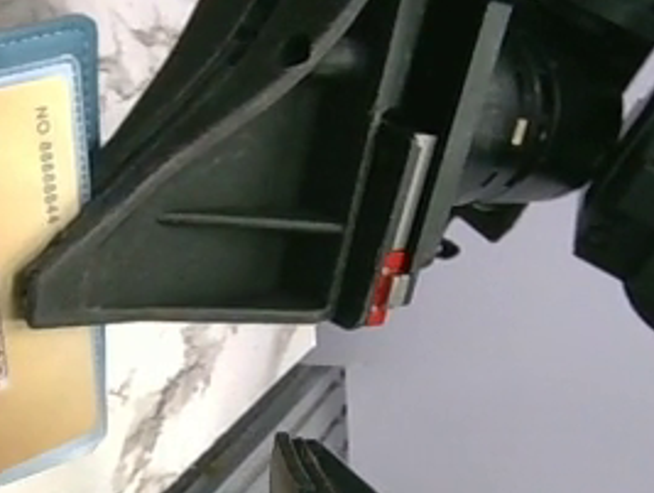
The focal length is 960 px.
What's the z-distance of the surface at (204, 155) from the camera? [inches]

8 inches

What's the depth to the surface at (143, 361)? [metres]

0.42 metres

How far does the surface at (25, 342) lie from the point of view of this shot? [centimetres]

20 centimetres

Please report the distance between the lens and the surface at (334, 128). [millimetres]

232 millimetres

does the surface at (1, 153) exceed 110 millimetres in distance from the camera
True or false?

True

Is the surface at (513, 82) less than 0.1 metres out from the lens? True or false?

False

